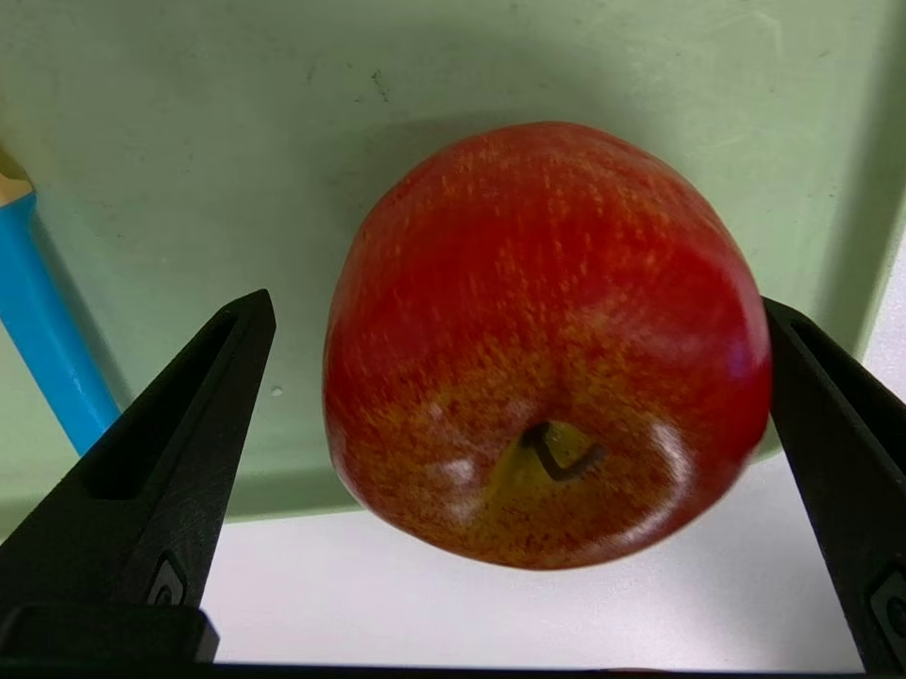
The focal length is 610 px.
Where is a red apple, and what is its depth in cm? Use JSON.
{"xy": [544, 348], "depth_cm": 8.0}
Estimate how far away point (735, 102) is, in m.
0.128
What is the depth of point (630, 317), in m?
0.079
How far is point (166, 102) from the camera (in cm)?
12.6
